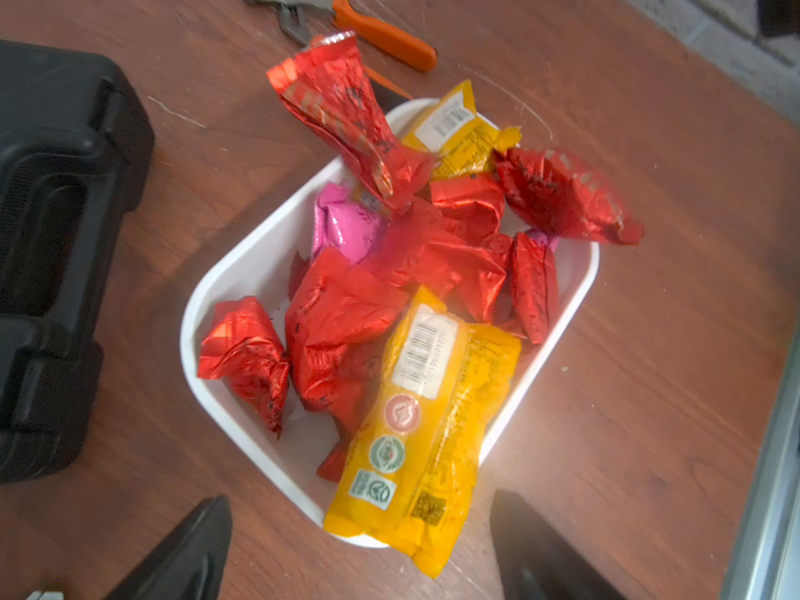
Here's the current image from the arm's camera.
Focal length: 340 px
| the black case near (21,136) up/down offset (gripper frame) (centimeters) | up: 8.5 |
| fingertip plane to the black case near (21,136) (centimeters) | 14.7 |
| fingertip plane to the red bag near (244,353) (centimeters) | 8.0 |
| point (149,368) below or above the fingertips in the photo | above |
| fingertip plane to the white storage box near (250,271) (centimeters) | 11.6 |
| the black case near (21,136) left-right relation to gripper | left |
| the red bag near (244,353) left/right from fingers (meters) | left: 0.060 |
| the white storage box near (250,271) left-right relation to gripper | left |
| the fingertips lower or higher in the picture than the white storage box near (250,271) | lower |
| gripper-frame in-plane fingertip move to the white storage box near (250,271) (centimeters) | left: 6.3, then up: 2.1 |
